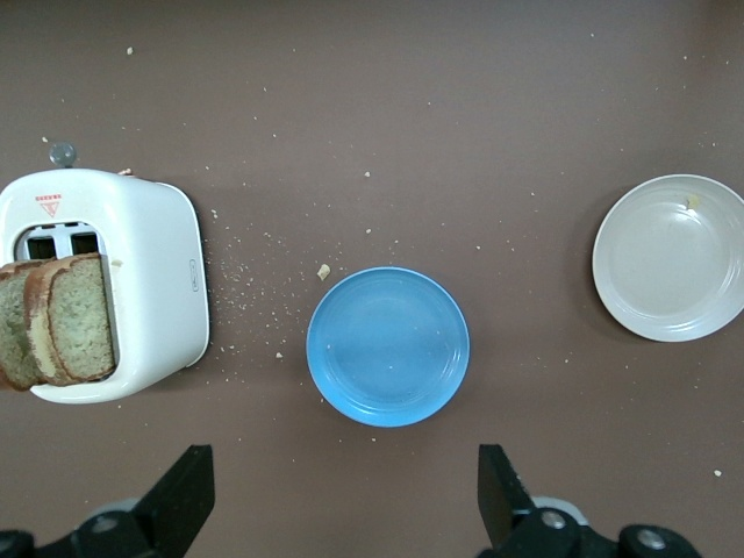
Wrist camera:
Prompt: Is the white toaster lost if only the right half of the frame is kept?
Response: Yes.

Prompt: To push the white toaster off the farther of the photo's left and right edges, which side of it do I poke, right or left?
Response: Left.

